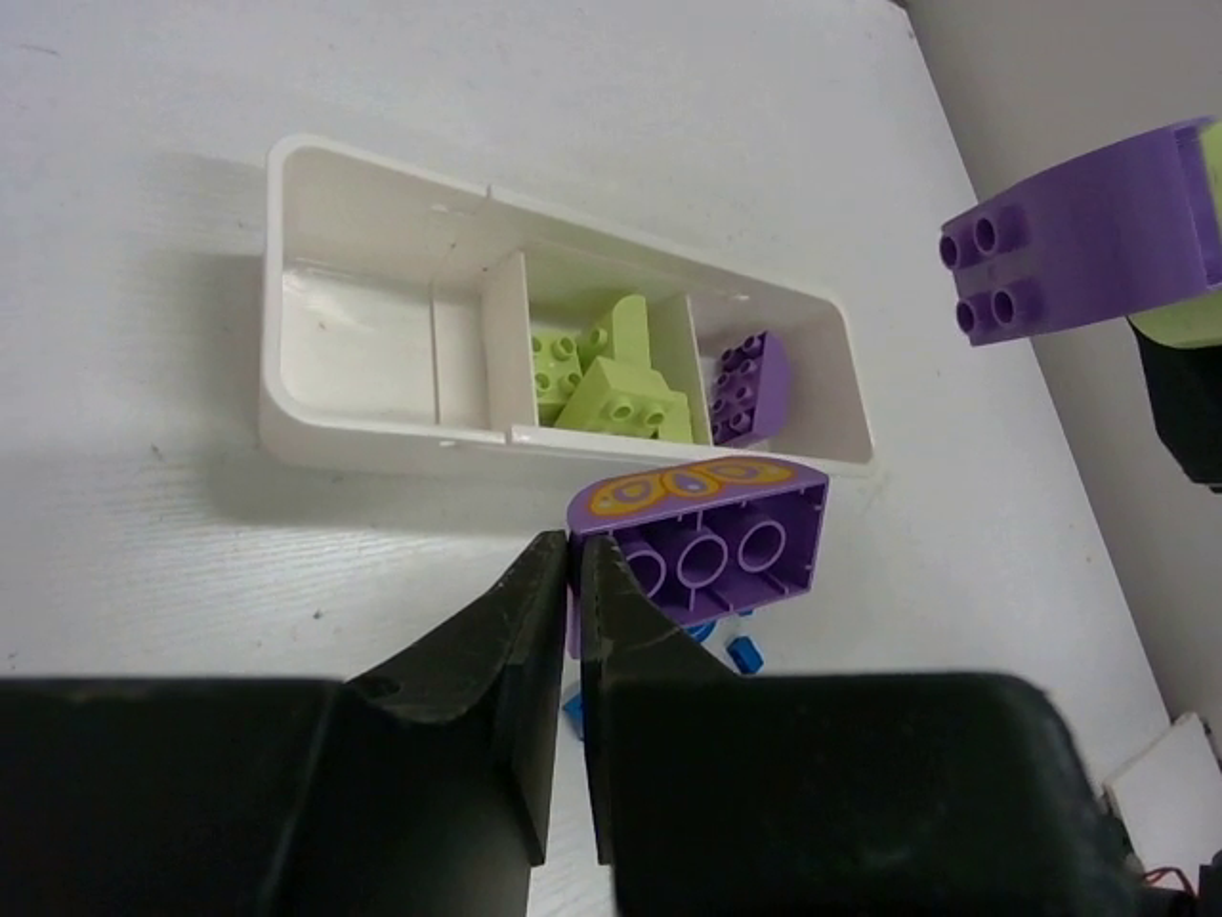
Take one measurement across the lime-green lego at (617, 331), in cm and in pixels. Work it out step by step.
True size ~ 2.8 cm
Endpoints: (584, 333), (647, 331)
Size in the image = sqrt((647 - 584)**2 + (333 - 331)**2) = 63 px
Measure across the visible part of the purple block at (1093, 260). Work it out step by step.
True size ~ 3.1 cm
Endpoints: (1068, 161), (1108, 318)
Size in the image = sqrt((1108 - 1068)**2 + (318 - 161)**2) = 162 px
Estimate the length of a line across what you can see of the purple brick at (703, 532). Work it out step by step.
True size ~ 3.5 cm
Endpoints: (691, 465), (719, 617)
Size in the image = sqrt((719 - 691)**2 + (617 - 465)**2) = 155 px
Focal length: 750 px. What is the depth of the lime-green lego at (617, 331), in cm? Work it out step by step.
Distance from the camera = focal length * true size / size in the image = 750 * 2.8 / 63 = 33.3 cm
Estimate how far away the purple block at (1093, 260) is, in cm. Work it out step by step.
Distance from the camera = focal length * true size / size in the image = 750 * 3.1 / 162 = 14.4 cm
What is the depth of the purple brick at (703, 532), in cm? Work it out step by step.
Distance from the camera = focal length * true size / size in the image = 750 * 3.5 / 155 = 16.9 cm
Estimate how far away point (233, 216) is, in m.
0.27
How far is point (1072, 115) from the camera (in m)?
0.67
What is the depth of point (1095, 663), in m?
0.56
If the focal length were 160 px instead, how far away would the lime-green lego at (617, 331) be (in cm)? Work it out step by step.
Distance from the camera = focal length * true size / size in the image = 160 * 2.8 / 63 = 7.1 cm
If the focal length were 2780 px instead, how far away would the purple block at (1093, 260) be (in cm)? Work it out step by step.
Distance from the camera = focal length * true size / size in the image = 2780 * 3.1 / 162 = 53.2 cm
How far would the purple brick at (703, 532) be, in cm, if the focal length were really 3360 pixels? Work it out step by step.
Distance from the camera = focal length * true size / size in the image = 3360 * 3.5 / 155 = 75.9 cm
